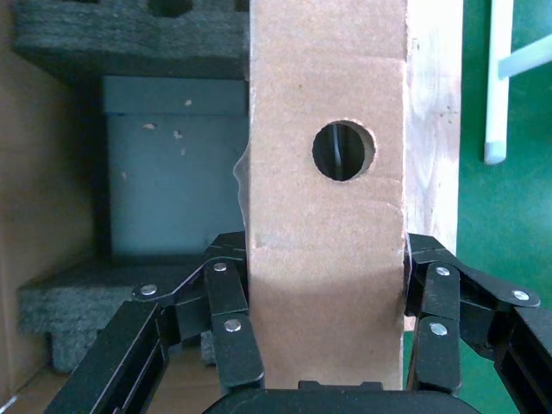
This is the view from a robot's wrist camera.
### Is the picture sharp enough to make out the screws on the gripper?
yes, they are clearly visible

### So how far away from us is pixel (147, 25) in this picture?
35.5cm

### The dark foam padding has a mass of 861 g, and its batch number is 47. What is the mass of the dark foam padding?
The dark foam padding has a mass of 861 g.

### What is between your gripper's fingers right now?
a brown cardboard panel

### whats closer to the camera pixel (486, 157) or pixel (5, 87)
pixel (5, 87)

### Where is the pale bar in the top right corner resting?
It is over the green surface, to the right of the pale wooden strip.

### Please tell me the depth of the box at pixel (327, 216) as seen from the camera.
11.5cm

### Is it more than 6.1cm from the camera to pixel (380, 76)? Write 1 for yes and 0 for no.
1

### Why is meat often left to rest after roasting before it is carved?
Resting helps the meat hold on to more of its juices when it is cut.

